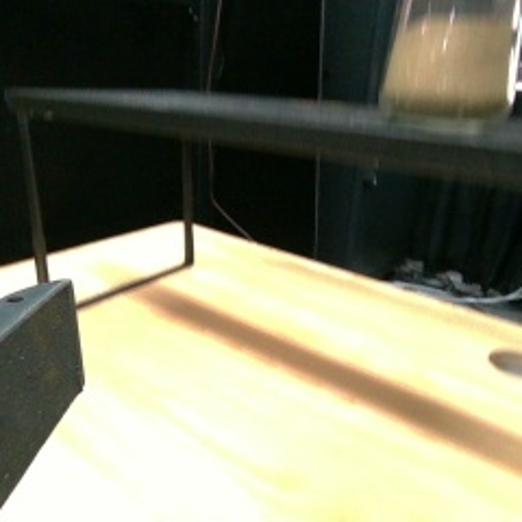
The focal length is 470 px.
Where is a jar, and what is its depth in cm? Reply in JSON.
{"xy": [453, 57], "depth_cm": 20.9}
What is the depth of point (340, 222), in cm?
152.0
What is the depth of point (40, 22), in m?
1.111
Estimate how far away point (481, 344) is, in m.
0.394
